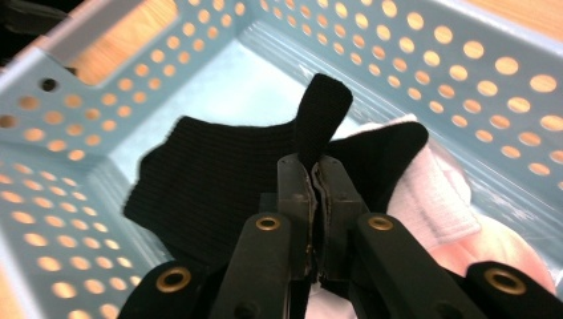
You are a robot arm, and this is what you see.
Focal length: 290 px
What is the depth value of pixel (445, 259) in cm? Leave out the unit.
14.4
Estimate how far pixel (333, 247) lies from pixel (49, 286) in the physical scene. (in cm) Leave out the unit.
12.0
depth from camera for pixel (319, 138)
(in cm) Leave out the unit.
11.7
